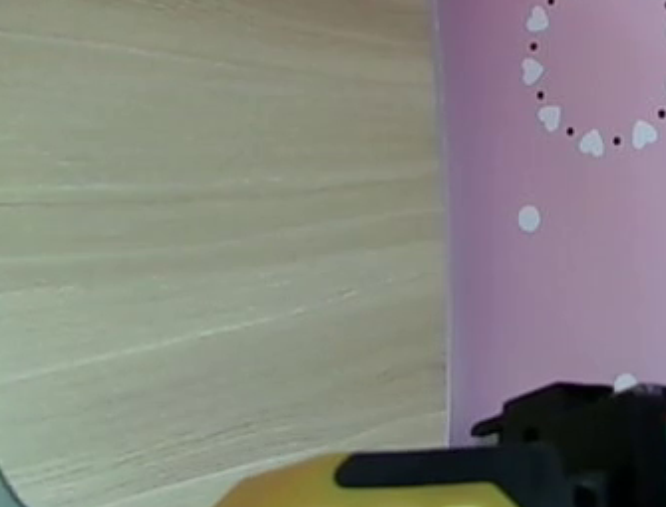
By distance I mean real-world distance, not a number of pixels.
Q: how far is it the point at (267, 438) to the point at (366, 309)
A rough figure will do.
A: About 13 centimetres
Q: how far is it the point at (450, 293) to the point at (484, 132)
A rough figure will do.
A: About 16 centimetres
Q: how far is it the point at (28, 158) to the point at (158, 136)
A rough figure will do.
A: About 9 centimetres
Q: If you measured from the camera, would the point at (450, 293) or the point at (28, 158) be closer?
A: The point at (28, 158)
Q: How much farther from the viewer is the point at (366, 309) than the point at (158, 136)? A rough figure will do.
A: About 14 centimetres
